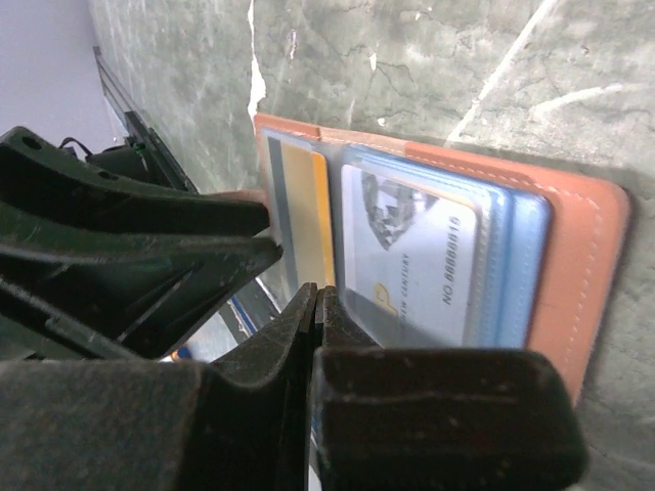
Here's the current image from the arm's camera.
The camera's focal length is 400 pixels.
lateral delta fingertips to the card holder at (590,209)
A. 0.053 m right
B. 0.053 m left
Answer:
A.
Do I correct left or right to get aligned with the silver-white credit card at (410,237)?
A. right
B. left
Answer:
A.
